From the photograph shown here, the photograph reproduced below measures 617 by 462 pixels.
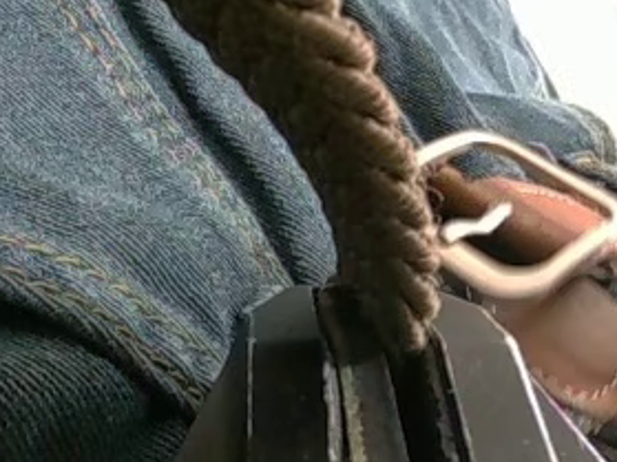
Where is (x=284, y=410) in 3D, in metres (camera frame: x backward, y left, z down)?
(-0.066, 0.002, 0.014)

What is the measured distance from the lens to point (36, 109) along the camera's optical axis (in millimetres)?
123

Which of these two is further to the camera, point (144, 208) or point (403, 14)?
point (403, 14)

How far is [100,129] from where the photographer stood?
0.434 ft

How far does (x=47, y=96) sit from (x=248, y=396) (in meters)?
0.08

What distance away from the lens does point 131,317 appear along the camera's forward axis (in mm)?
107

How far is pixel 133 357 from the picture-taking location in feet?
0.34

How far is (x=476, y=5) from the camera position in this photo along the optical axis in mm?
351

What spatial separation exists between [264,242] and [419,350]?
3.13 inches

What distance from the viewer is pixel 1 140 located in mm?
113

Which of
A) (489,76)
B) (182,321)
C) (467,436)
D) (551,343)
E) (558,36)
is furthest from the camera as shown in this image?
(558,36)

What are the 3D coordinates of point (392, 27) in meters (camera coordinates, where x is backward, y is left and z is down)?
(-0.237, -0.022, -0.053)

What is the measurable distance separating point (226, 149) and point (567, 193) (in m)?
0.07

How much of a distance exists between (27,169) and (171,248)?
2.4 centimetres

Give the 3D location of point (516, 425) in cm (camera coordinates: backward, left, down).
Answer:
(-6.7, -1.6, 1.5)

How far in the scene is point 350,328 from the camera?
0.08 m

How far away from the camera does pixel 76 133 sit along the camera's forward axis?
0.13 m

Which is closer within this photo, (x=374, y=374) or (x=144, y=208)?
(x=374, y=374)

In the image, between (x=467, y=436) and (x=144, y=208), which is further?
(x=144, y=208)

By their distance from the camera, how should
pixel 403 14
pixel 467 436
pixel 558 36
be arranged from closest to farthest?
pixel 467 436
pixel 403 14
pixel 558 36

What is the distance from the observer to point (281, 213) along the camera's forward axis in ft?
0.51

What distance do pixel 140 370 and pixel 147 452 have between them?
10 mm
